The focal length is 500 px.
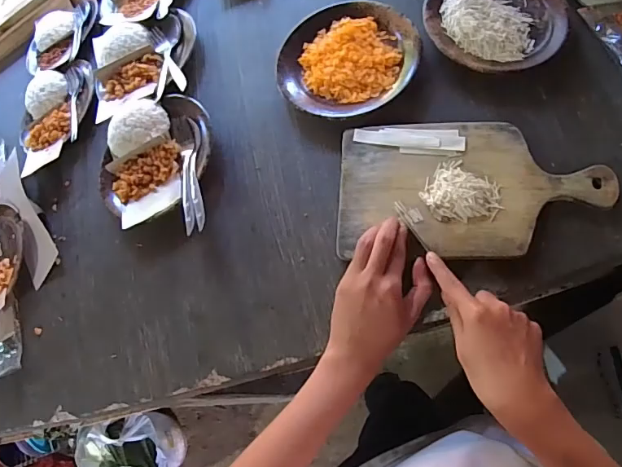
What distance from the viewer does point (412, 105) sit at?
0.615 m

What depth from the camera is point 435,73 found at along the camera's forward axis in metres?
0.613

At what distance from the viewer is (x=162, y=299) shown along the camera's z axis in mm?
630

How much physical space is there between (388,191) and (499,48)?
0.773 ft

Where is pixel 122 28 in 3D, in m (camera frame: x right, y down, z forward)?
(-0.314, -0.346, 0.743)

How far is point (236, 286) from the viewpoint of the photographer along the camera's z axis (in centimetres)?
60.0

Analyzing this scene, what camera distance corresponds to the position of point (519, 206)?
51.0 centimetres

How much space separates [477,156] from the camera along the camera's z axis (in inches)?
21.31

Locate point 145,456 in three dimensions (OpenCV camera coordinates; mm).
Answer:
(-495, 641, 1306)

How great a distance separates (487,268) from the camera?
517mm

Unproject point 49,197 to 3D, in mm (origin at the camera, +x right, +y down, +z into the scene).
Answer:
(-446, -68, 771)

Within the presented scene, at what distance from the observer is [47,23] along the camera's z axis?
863 mm

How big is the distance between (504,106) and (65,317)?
0.679 m

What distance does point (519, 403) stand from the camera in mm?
375
